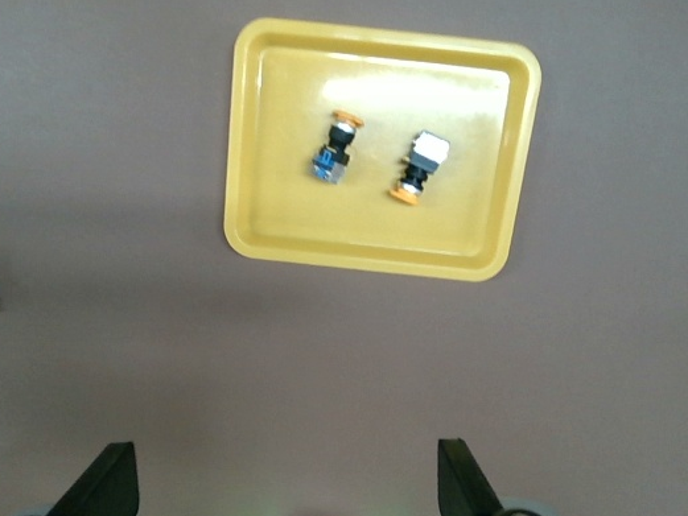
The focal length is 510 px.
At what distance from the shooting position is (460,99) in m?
0.59

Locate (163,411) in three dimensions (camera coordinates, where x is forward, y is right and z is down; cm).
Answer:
(67.4, -24.4, 20.6)

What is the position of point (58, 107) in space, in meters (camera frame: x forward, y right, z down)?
(0.586, -0.337, -0.178)

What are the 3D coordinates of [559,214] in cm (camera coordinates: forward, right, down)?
(61.7, 25.5, -5.2)

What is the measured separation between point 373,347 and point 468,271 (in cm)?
15.5

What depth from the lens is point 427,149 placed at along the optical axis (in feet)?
1.88

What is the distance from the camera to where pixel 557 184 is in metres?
0.61

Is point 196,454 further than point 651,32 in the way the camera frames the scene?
Yes

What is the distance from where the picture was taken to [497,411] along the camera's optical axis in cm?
67.4

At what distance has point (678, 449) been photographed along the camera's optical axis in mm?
687

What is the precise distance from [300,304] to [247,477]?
264 millimetres

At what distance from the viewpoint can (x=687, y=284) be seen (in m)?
0.64

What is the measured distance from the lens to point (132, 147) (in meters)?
0.60

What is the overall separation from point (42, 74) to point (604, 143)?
2.149ft

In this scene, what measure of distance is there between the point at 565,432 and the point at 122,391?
1.942 feet

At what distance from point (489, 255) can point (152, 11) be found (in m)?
0.48

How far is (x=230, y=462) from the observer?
69.2cm

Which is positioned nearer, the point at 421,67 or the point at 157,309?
the point at 421,67

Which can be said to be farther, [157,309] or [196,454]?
[196,454]

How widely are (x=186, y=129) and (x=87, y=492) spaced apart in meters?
0.53

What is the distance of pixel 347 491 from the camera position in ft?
2.30
